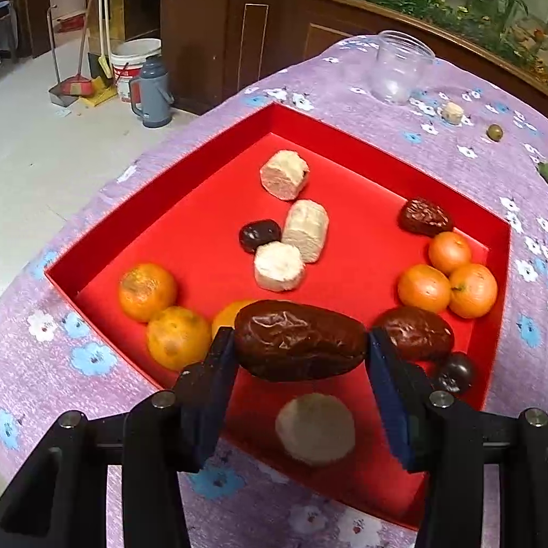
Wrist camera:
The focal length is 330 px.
Q1. Find the real distance, not the image one, between the small dark fruit seen at (259, 235) and the red tray seen at (175, 229). A rough figure will do.
A1. about 6 cm

Q2. Find which of the red tray and the wrinkled red date lies farther from the camera.
A2. the red tray

